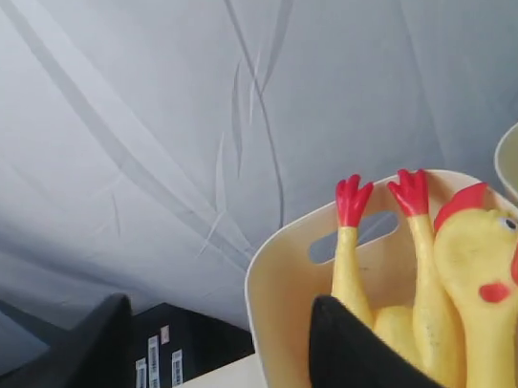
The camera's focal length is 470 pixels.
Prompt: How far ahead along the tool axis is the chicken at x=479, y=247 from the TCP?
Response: 6.0 inches more.

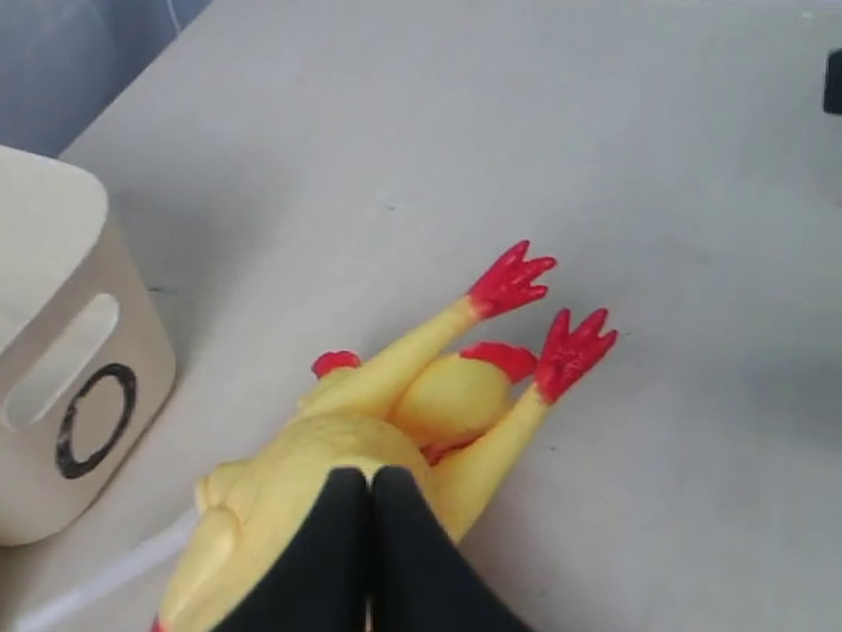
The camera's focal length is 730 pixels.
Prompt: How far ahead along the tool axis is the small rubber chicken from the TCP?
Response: 7.0 inches more.

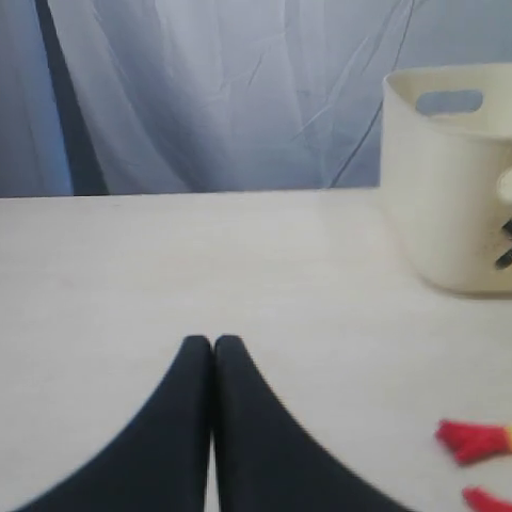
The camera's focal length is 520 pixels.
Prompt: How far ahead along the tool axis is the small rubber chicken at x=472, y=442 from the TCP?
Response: 6.3 inches more.

